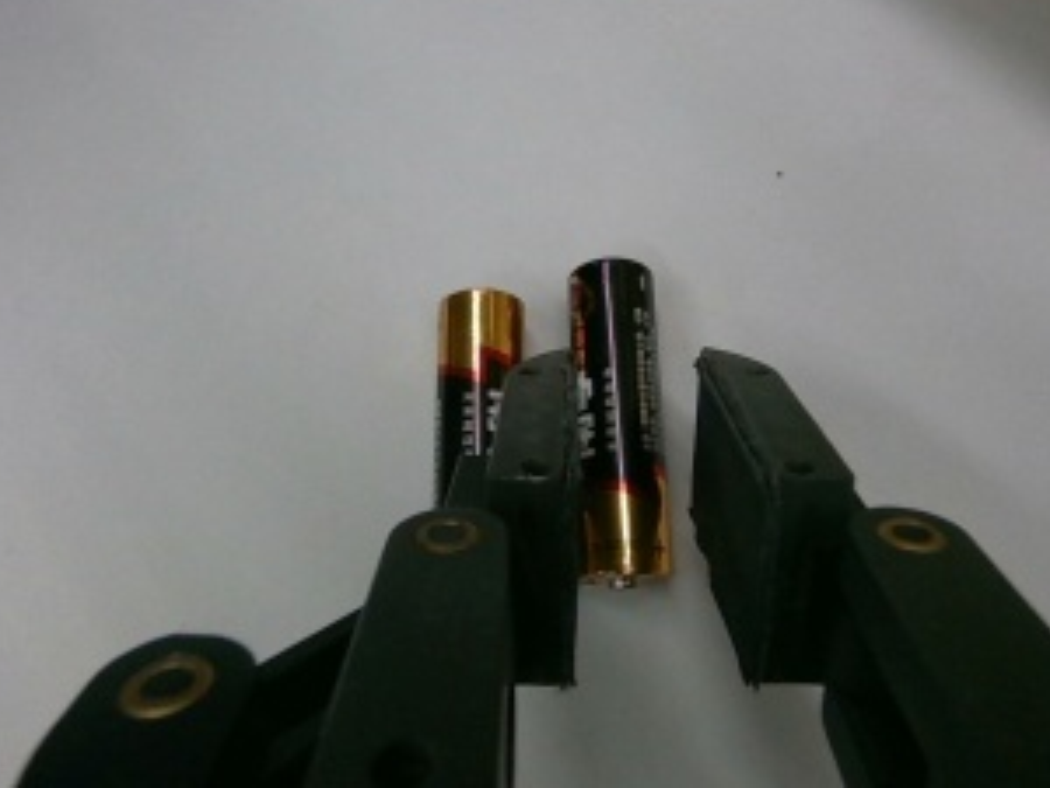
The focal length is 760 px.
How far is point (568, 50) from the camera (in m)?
0.150
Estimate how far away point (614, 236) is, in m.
0.135
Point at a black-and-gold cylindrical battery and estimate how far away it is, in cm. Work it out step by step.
Location: (614, 306)
Edges: (609, 259), (629, 581)
Apparent span = √((629 − 609)² + (581 − 259)²) = 323 px
Real span ≈ 4.1 cm
Distance = focal length × real span ÷ apparent span = 760 × 4.1 ÷ 323 = 9.6 cm
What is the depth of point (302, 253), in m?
0.140
